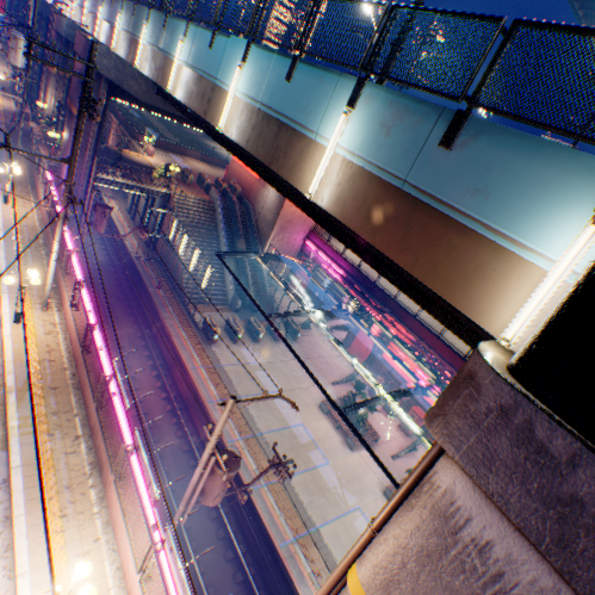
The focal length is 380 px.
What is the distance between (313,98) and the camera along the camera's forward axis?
8467mm

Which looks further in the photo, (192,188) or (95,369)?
(192,188)

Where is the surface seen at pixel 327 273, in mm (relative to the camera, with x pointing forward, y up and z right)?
(31666, 2032, 2554)

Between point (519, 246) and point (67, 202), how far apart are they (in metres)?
14.4

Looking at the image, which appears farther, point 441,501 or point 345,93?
point 345,93

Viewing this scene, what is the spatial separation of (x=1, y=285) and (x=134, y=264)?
19.0 meters

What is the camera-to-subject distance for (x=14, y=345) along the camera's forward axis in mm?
13747

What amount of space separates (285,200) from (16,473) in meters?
29.8

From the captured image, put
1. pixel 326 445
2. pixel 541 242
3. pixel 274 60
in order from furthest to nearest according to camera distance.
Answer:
pixel 326 445 > pixel 274 60 > pixel 541 242

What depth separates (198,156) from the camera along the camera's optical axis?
49537mm

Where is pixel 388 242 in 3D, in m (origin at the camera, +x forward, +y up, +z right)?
(6.77, 0.99, 1.64)

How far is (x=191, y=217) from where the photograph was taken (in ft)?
115

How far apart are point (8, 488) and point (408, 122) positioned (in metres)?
12.7

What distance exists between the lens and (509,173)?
5.20m

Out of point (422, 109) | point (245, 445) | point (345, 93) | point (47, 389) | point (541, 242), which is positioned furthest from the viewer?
point (245, 445)

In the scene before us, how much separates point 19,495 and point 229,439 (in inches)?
498

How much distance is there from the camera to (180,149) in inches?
1886

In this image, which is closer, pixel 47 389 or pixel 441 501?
pixel 441 501

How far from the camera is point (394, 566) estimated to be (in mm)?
5514

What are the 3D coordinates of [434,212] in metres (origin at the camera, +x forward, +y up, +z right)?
(6.10, 1.39, 2.24)

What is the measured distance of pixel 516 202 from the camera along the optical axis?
5112 mm

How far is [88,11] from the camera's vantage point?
26969mm

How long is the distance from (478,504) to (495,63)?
597cm
